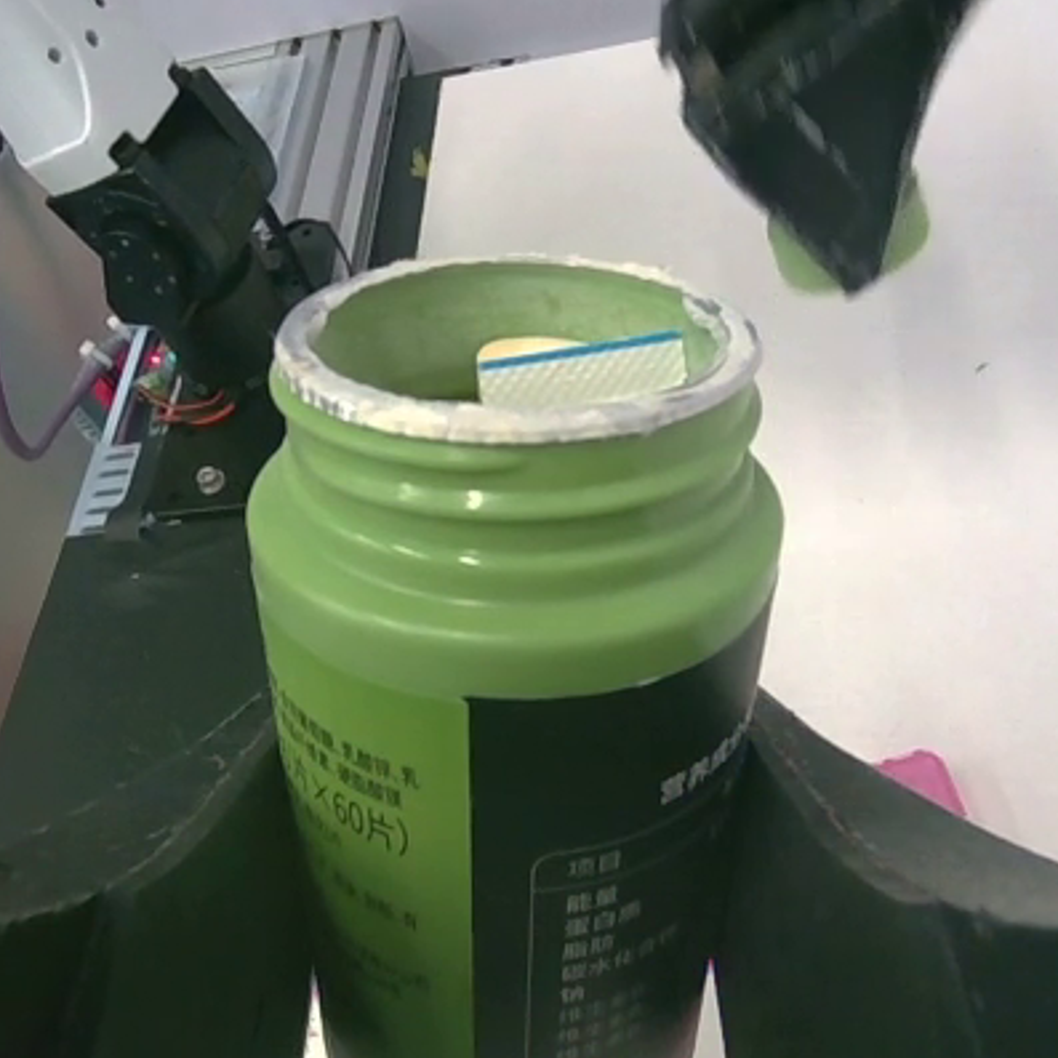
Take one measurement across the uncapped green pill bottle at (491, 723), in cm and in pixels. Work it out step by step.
True size ≈ 4.5 cm
Edge pixels: (275, 723), (747, 723)
Size in pixels = 747 - 275 = 472 px
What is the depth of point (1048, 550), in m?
0.396
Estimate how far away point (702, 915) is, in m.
0.111
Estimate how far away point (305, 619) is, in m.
0.086
